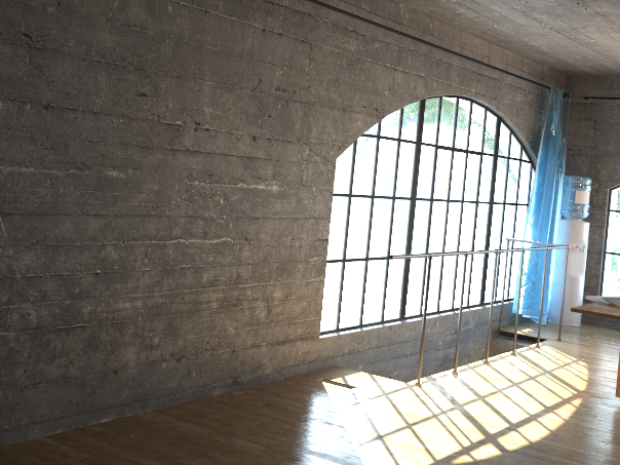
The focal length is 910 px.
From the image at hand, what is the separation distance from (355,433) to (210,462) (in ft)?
3.06

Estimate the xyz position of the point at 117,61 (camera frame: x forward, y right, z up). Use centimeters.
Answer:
(416, -90, 80)

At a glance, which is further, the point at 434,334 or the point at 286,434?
the point at 434,334

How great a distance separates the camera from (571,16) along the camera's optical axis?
20.5 ft

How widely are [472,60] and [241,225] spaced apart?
290 cm

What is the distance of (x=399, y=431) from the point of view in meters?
4.77

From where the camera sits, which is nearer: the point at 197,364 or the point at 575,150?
the point at 197,364

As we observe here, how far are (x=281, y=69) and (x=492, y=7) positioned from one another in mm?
1776

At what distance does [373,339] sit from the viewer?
258 inches

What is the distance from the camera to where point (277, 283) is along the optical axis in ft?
18.0

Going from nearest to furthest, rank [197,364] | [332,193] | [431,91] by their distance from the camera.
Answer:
[197,364]
[332,193]
[431,91]

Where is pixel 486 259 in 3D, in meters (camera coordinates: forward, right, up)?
(8.27, 1.58, -0.23)

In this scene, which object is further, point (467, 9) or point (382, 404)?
point (467, 9)

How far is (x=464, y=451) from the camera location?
14.9 feet

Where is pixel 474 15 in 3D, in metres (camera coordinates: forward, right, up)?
(6.51, 1.20, 1.57)

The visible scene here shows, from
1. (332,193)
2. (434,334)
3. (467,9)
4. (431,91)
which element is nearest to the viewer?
(332,193)

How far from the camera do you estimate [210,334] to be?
5.00 m

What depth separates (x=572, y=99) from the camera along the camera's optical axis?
30.8 feet

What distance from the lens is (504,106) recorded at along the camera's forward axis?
319 inches

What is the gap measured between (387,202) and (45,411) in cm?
3127

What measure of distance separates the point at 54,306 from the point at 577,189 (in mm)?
6318

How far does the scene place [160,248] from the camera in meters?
4.57

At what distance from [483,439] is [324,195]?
6.00 ft
